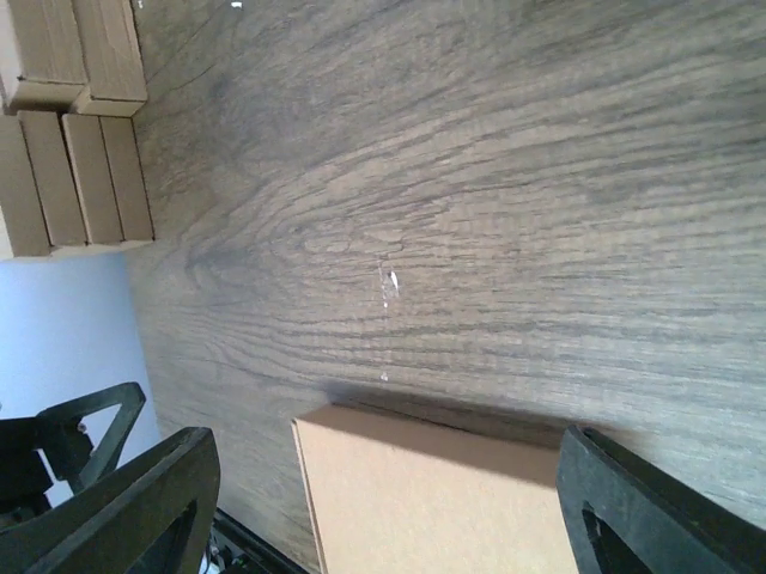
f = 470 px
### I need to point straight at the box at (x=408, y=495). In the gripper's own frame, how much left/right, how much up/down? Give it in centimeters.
1.2 to the right, 13.6 down

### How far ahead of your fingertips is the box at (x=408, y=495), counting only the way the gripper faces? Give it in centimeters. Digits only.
10.8

